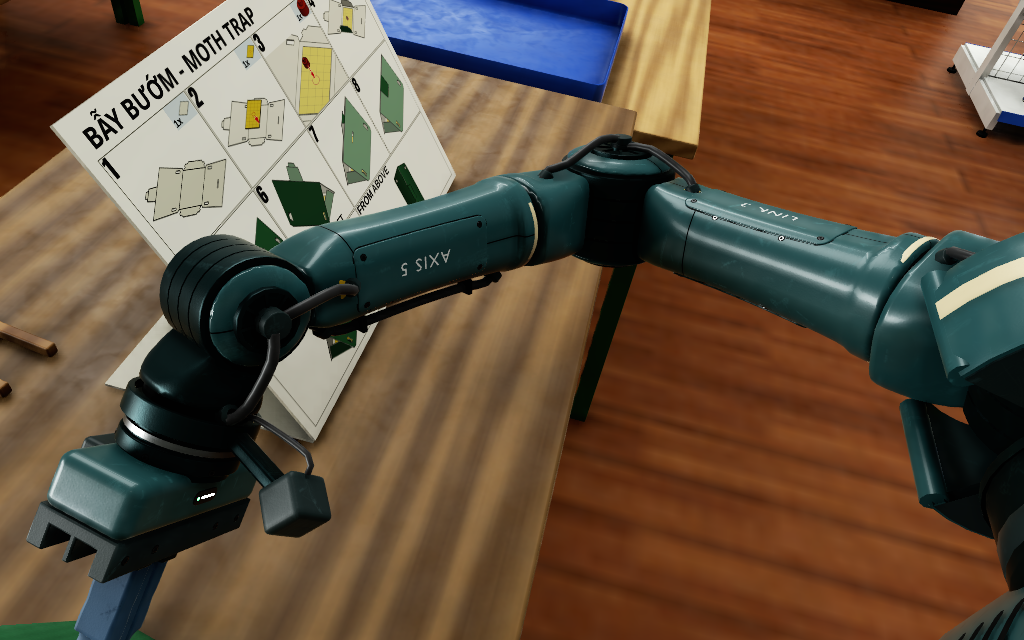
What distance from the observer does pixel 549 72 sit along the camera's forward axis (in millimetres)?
1265

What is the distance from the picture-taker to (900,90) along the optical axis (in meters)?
3.33

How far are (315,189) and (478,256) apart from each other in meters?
0.25

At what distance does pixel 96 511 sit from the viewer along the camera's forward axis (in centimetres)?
33.1

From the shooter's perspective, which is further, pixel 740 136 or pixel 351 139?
pixel 740 136

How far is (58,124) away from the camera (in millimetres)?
439

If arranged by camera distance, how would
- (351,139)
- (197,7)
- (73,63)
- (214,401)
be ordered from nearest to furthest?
(214,401)
(351,139)
(73,63)
(197,7)

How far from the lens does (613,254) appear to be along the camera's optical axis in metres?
0.54

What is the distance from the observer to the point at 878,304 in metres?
0.40

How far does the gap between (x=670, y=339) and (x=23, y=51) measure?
2.49 m

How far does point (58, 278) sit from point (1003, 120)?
3481 mm

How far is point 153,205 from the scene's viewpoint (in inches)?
19.42

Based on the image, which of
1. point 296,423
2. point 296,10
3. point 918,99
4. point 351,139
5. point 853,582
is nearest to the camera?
point 296,423

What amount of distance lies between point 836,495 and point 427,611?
4.735 ft

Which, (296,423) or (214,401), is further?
(296,423)

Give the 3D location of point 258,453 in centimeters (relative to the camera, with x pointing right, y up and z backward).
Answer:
(-12.8, -6.7, -36.5)

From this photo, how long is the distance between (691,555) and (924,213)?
1781mm

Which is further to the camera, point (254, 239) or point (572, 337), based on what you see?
point (572, 337)

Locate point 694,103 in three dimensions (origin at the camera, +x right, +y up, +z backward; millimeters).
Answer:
(318, 378, -1261)

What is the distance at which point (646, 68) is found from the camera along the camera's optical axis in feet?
4.38

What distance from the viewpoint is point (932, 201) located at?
105.46 inches

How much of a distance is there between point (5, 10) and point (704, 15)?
2.73 metres

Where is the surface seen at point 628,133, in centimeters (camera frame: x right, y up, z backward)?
(16.8, 26.9, -104.2)
